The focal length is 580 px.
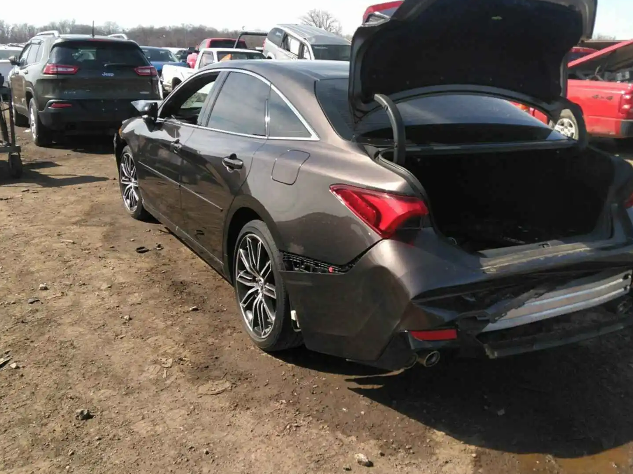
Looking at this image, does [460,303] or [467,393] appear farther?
[467,393]

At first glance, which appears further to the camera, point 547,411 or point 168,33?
point 168,33

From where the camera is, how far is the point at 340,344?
2889mm

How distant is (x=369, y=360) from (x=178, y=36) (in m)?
73.2

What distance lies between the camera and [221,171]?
381 cm

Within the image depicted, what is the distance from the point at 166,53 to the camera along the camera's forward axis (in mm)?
23583

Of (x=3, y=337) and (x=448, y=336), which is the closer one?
(x=448, y=336)

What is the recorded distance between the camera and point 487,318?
261cm

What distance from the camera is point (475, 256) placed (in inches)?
107

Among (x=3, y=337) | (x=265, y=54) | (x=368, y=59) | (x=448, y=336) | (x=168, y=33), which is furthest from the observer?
(x=168, y=33)

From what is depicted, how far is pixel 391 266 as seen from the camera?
2.58m

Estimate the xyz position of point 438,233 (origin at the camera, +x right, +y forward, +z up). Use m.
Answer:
(0.57, 2.67, 0.02)

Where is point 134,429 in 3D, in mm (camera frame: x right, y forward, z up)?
(-877, 2903, -927)

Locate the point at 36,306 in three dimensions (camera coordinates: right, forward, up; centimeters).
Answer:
(-194, 416, -48)

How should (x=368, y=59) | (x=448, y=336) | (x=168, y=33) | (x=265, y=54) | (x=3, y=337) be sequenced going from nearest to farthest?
(x=448, y=336) < (x=368, y=59) < (x=3, y=337) < (x=265, y=54) < (x=168, y=33)

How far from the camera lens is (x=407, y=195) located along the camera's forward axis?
261 cm

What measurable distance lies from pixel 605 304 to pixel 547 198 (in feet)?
3.04

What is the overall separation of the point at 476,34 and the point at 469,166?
81 centimetres

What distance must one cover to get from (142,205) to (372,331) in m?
3.76

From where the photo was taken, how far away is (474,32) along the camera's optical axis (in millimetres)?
3267

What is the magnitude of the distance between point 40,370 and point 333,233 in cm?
189

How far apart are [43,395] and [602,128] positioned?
920cm

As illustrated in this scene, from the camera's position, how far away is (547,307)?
9.17 feet
